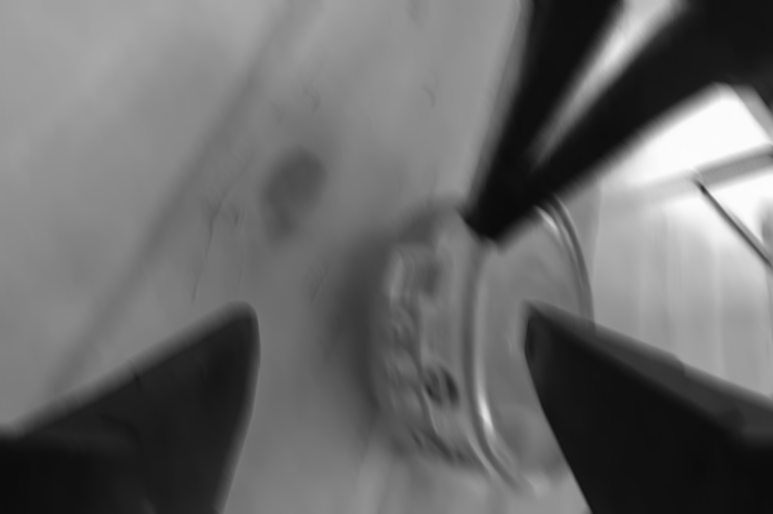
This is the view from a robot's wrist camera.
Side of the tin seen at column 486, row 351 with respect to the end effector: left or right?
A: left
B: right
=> B
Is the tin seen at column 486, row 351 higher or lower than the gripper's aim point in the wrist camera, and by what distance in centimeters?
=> Down by 1 centimetre.
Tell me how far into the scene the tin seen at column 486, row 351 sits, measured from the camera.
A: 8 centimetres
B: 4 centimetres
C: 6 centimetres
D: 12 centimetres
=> D
